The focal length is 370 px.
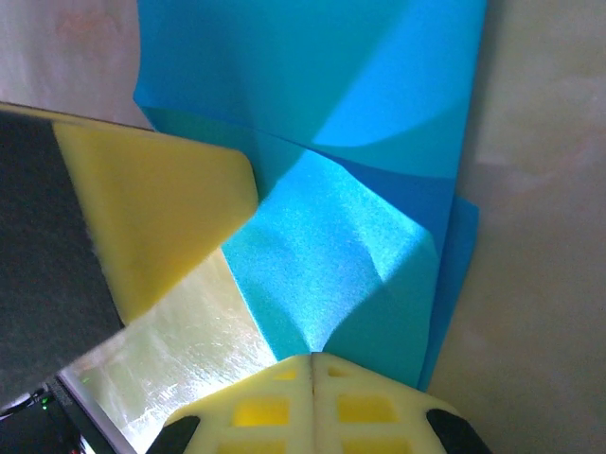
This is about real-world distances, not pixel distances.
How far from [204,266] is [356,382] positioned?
2.53 inches

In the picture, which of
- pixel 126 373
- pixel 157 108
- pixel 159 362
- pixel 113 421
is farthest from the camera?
pixel 113 421

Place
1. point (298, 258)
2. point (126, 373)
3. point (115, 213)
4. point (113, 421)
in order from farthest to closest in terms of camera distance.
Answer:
point (113, 421), point (126, 373), point (298, 258), point (115, 213)

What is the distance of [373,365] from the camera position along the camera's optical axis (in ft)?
0.267

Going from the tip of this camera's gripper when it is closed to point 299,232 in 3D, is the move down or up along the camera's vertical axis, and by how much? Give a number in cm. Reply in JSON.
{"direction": "up", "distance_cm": 3.5}

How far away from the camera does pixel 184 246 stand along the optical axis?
7.2cm

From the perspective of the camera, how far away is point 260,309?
10.3cm

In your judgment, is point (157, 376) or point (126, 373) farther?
point (126, 373)

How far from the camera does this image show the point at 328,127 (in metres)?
0.073

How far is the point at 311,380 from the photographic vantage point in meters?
0.076

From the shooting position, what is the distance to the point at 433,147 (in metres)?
0.060

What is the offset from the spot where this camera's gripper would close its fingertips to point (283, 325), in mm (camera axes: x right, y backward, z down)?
(-8, -5, -10)

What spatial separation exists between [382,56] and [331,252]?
0.130ft

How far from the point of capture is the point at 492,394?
6.5cm

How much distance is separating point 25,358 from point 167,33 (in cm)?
8.4

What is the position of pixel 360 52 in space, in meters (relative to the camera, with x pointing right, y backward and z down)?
(0.010, -0.064, -0.031)

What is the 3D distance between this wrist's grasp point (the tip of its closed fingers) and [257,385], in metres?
0.022

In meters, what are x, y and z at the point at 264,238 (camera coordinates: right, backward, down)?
(-0.010, -0.094, 0.003)

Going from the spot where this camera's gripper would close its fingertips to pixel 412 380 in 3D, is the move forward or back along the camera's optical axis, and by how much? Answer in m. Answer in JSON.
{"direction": "back", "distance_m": 0.017}

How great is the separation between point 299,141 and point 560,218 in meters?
0.049

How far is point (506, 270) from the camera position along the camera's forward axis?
58 millimetres

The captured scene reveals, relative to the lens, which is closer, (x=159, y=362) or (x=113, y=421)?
(x=159, y=362)

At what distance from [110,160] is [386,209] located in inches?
1.91

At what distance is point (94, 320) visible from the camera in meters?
0.062

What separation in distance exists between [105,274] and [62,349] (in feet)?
0.049

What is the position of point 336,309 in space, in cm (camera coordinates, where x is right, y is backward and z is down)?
(0.7, -8.4, 1.9)

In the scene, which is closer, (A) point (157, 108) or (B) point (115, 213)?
(B) point (115, 213)
